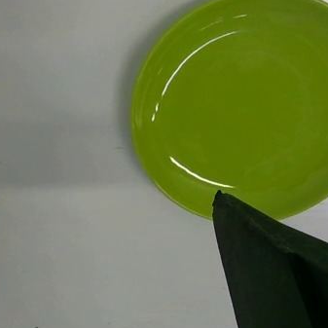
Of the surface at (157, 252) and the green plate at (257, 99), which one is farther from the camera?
The surface at (157, 252)
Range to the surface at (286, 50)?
23.8 centimeters
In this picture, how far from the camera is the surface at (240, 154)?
26.4 centimeters
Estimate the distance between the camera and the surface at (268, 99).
25.1 centimeters
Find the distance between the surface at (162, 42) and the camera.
22.8 centimeters
